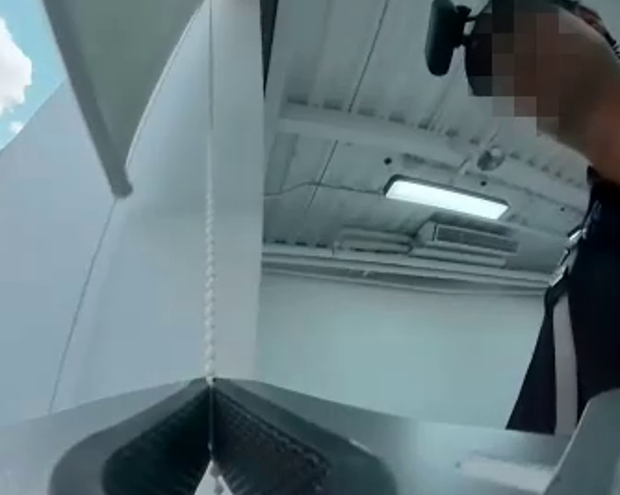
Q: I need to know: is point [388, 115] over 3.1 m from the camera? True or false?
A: False
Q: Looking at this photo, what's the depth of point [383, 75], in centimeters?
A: 163
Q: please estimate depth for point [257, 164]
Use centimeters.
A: 32
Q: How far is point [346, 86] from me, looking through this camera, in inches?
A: 66
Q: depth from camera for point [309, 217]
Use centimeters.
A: 270
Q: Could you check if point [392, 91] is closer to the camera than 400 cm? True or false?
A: True
